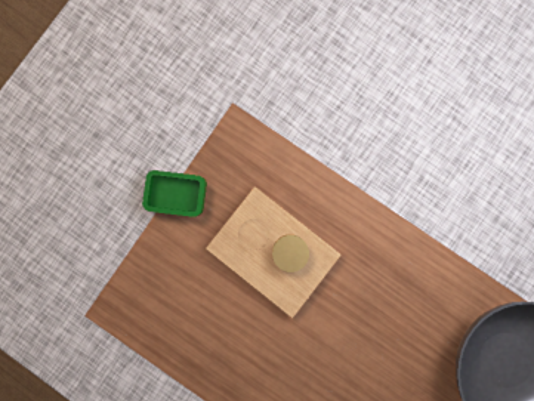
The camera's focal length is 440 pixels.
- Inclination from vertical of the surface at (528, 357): 88°
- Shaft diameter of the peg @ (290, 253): 5 cm
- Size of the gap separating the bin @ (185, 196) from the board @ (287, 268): 4 cm
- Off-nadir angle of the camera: 0°
